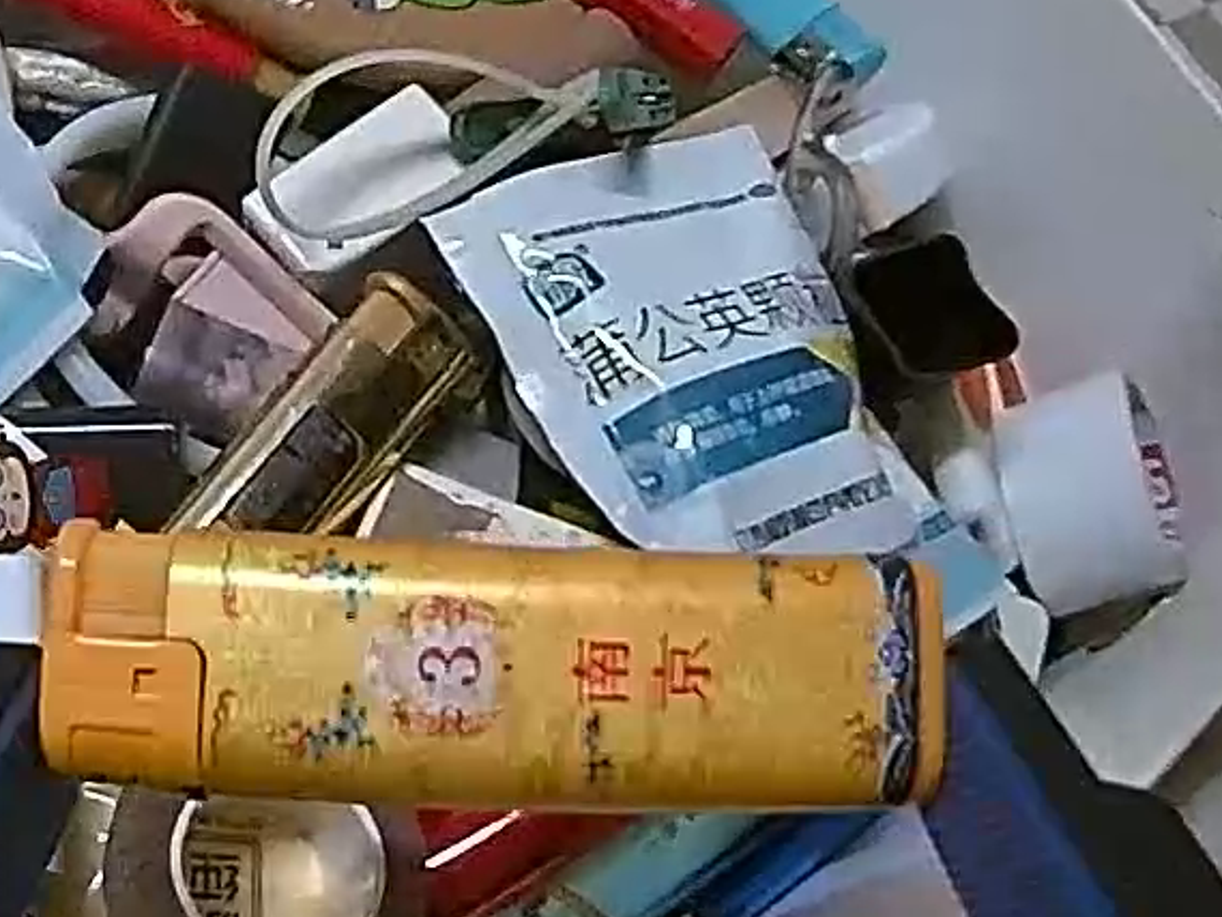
If a pan meant to centre the white cardboard box at (1135, 233) went the right way but far too far, which edge of the view would the white cardboard box at (1135, 233) drift toward, right or left? -> left
If the two vertical halves of the frame changed places, would the part of the white cardboard box at (1135, 233) be found to the left of the centre line? -> yes
